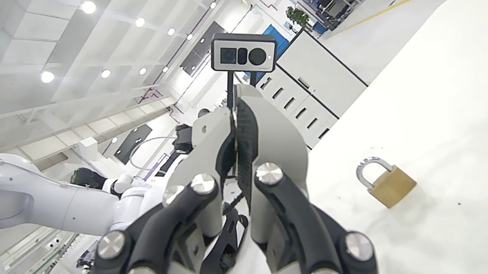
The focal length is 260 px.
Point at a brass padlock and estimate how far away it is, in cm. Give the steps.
Position in the image: (393, 184)
Opposite edges: (371, 194), (394, 166)
Apparent size = √((394 − 371)² + (194 − 166)²) = 36 px
Real size ≈ 4.2 cm
Depth = focal length × real size / apparent size = 260 × 4.2 / 36 = 30.3 cm
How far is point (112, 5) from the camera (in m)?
4.69
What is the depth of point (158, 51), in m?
6.69
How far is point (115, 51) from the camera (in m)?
5.46
